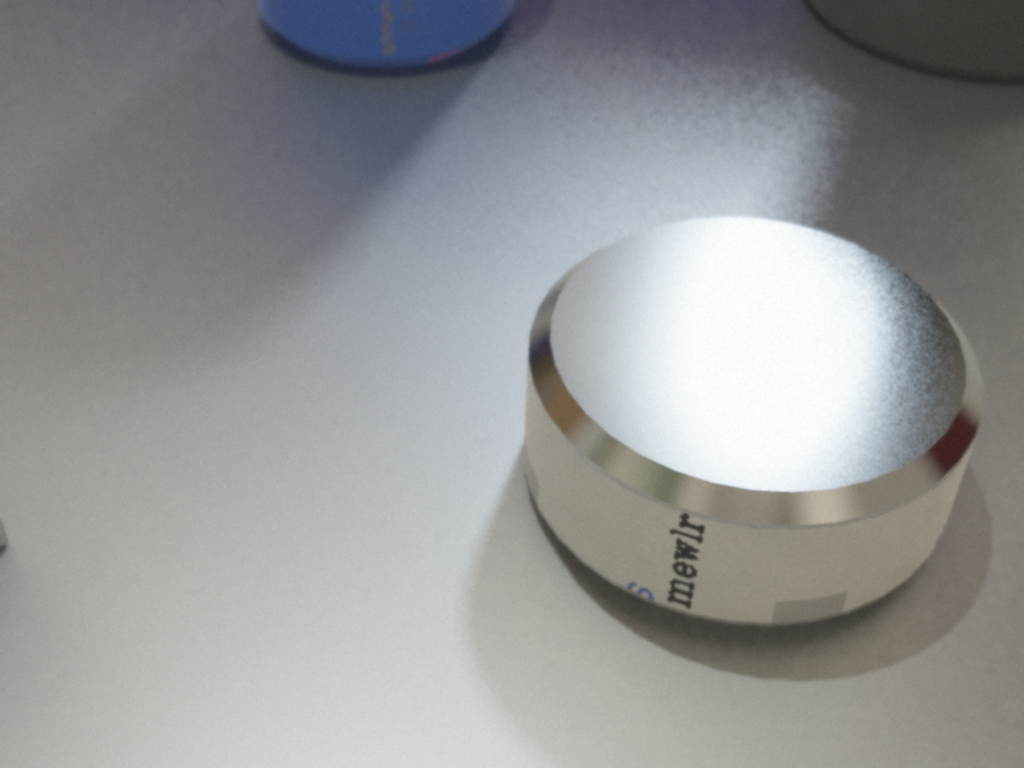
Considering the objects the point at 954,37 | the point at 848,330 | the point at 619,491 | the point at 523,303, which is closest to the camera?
the point at 619,491

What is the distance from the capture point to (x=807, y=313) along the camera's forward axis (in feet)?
0.895

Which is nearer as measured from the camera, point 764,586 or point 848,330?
point 764,586

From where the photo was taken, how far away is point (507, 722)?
9.64 inches

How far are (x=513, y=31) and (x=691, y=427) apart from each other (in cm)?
20.6

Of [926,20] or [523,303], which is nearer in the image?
[523,303]

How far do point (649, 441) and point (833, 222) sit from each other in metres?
0.131

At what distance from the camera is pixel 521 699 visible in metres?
0.248

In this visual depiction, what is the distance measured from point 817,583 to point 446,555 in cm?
7.0

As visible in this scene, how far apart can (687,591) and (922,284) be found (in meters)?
0.122

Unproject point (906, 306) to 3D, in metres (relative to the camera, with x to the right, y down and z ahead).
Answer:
(0.076, -0.015, 0.275)

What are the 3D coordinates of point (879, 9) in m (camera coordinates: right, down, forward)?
(0.104, -0.106, 0.404)

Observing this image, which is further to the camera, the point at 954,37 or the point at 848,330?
the point at 954,37

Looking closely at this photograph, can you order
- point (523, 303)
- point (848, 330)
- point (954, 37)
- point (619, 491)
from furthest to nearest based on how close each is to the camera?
point (954, 37), point (523, 303), point (848, 330), point (619, 491)

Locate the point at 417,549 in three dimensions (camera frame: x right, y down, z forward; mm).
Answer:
(-18, 32, 273)

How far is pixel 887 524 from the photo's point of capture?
0.245m

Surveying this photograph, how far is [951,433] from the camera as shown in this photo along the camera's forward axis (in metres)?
0.251

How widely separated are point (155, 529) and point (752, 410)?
0.116 m

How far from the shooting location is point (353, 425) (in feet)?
0.975

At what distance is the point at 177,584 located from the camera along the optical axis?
0.265 m

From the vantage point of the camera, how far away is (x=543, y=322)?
0.890 ft

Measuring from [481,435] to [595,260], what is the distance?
44mm

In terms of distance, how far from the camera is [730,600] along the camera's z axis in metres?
0.252
